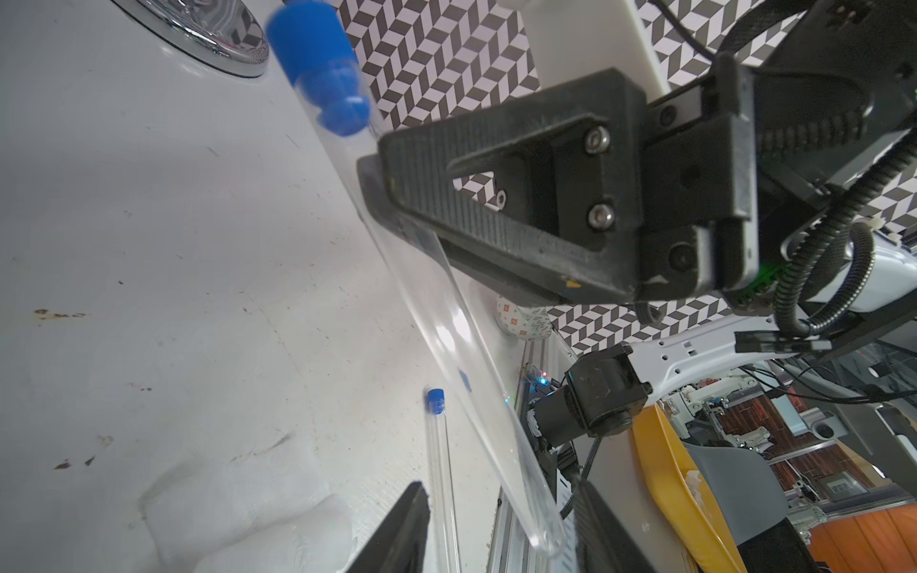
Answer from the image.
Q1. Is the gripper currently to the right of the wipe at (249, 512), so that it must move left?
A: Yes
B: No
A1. A: Yes

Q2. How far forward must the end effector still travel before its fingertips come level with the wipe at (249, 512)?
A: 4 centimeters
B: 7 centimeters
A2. A: 4 centimeters

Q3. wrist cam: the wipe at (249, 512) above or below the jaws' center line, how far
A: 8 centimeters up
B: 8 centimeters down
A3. B: 8 centimeters down

